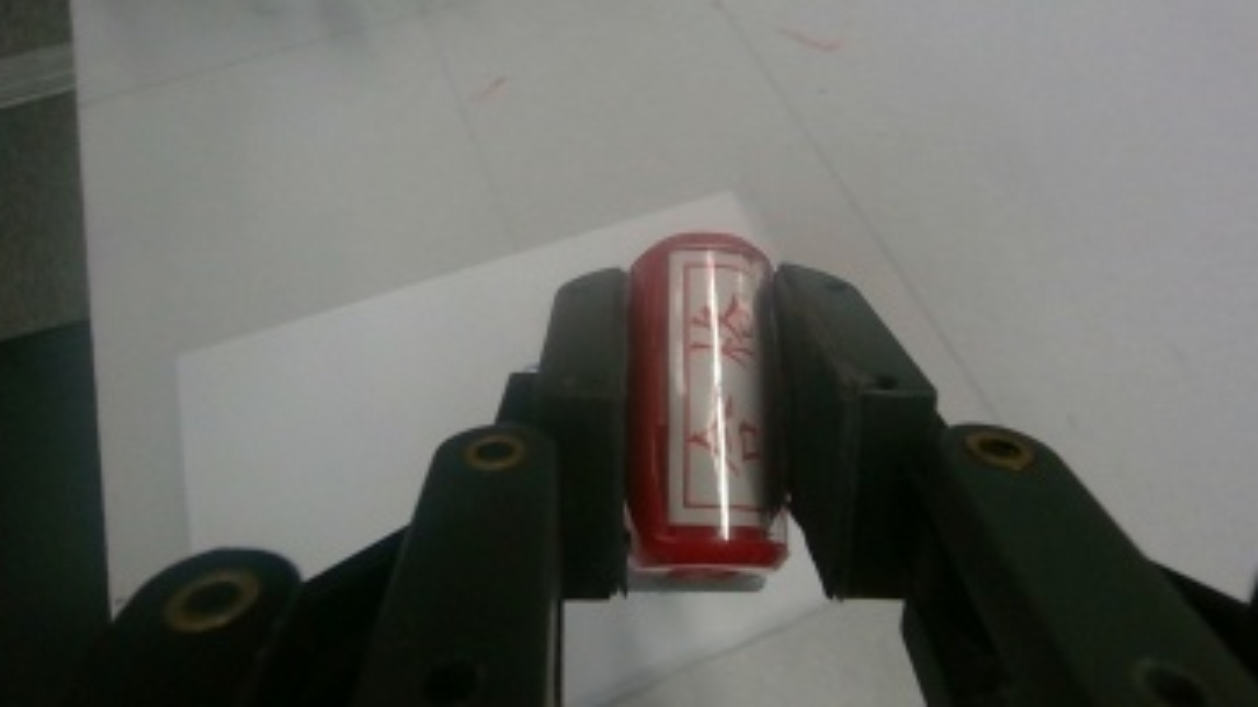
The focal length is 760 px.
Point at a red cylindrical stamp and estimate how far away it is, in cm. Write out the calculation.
Pixel: (702, 440)
Edges: (692, 234), (710, 578)
Size in the image = √((710 − 692)² + (578 − 234)²) = 344 px
Real size ≈ 4.2 cm
Depth = focal length × real size / size in the image = 760 × 4.2 / 344 = 9.3 cm
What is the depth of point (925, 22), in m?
0.25
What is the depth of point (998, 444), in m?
0.07
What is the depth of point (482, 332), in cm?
19.0
